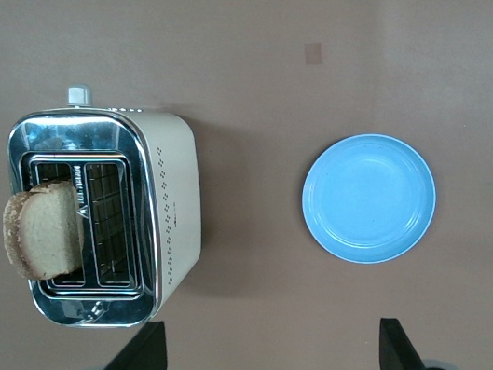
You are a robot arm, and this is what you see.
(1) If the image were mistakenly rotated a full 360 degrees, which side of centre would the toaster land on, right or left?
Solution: left
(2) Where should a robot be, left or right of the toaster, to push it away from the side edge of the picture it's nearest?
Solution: left
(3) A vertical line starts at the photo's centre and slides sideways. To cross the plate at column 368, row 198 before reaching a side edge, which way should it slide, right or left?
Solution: right
